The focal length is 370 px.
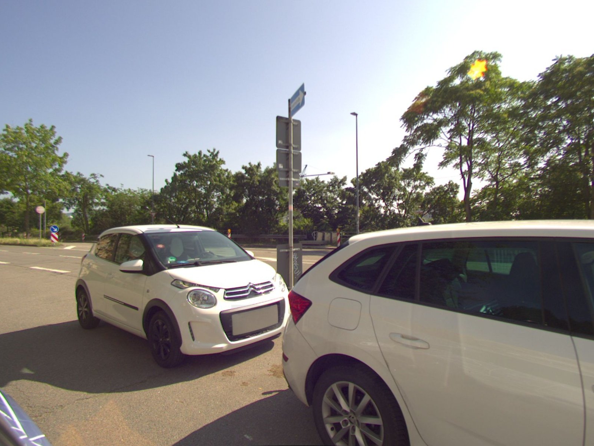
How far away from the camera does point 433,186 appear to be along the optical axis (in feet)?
109

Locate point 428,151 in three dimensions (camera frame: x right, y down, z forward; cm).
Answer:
(957, -502, 2677)

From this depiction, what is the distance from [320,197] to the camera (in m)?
35.0

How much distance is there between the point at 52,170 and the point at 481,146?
3889 cm

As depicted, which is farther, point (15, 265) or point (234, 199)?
point (234, 199)

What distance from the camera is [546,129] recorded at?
2403 centimetres

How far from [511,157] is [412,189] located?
29.2ft

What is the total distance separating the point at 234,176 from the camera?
37.4m

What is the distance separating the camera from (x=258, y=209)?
35.7m

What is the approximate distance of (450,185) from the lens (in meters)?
34.6

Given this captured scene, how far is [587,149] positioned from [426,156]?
33.3 feet

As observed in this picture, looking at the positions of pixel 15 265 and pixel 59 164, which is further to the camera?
pixel 59 164

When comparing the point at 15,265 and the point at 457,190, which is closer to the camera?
the point at 15,265

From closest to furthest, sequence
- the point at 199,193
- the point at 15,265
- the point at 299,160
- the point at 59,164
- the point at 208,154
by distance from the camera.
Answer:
the point at 299,160 → the point at 15,265 → the point at 59,164 → the point at 208,154 → the point at 199,193

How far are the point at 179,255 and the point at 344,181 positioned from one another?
2881 centimetres

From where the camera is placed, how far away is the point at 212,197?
135 ft

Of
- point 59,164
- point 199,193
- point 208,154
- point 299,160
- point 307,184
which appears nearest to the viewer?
point 299,160

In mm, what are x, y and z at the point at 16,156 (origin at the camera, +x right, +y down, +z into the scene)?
(-25771, -5906, 34227)

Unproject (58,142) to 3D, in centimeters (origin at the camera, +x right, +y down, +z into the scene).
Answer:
(-2246, -735, 3509)

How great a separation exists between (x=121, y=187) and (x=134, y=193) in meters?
1.80

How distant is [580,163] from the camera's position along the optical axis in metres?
24.8

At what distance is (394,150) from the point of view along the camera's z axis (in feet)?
91.3

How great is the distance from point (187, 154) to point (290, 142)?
40.7m
